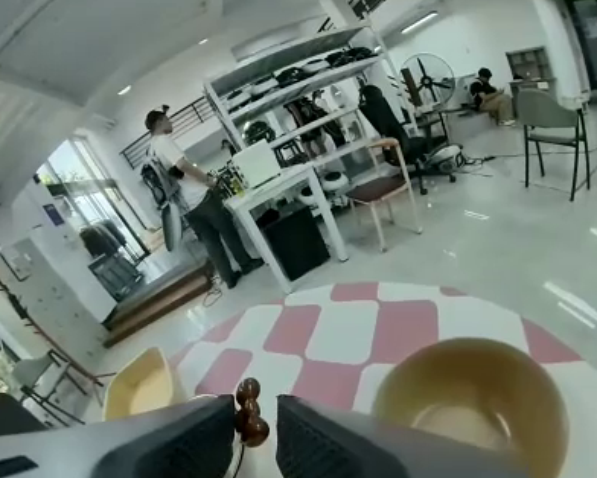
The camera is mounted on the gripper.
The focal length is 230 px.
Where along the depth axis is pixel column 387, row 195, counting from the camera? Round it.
143 cm
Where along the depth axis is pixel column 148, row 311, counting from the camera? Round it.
229 cm
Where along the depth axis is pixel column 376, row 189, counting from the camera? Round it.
156 cm
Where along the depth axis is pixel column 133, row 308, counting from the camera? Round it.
240 cm
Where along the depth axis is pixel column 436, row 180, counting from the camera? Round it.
231 cm
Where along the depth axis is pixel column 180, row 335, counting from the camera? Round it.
173 cm
